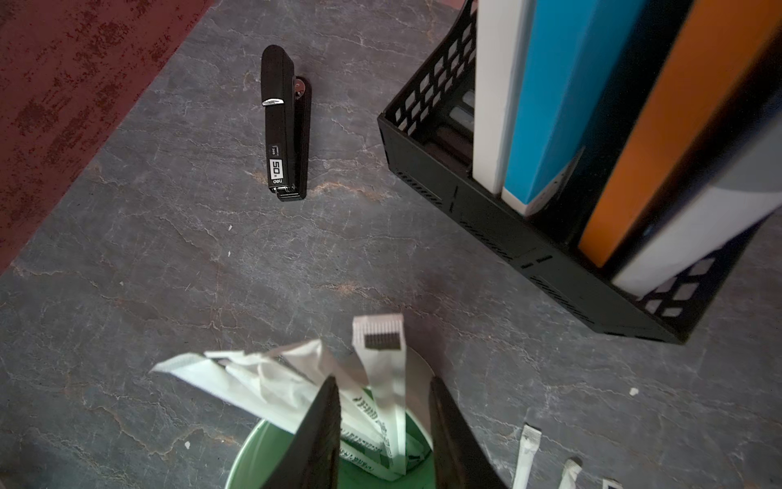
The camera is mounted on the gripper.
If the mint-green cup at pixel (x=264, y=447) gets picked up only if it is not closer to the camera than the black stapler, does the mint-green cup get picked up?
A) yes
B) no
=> B
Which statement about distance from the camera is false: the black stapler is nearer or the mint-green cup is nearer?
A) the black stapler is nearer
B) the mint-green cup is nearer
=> A
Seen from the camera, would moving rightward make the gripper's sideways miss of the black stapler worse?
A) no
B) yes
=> B
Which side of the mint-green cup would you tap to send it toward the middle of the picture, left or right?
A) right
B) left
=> B
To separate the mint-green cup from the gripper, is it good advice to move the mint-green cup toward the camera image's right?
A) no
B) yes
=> A
